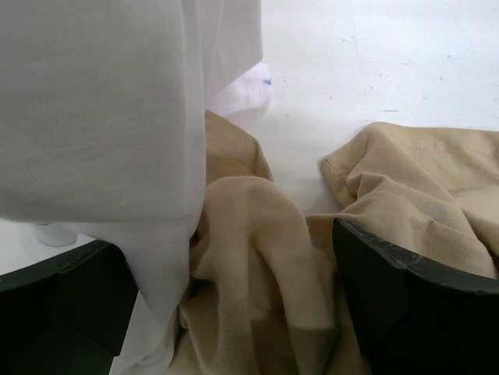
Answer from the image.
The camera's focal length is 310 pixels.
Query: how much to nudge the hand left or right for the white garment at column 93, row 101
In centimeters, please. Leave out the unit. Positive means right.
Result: -3.2
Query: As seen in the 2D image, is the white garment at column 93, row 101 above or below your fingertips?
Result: above
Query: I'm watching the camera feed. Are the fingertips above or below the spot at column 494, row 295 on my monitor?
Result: above
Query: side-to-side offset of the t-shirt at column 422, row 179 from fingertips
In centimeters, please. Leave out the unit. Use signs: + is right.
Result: 9.8
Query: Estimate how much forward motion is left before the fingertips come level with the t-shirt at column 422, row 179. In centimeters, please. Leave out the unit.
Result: 2.7
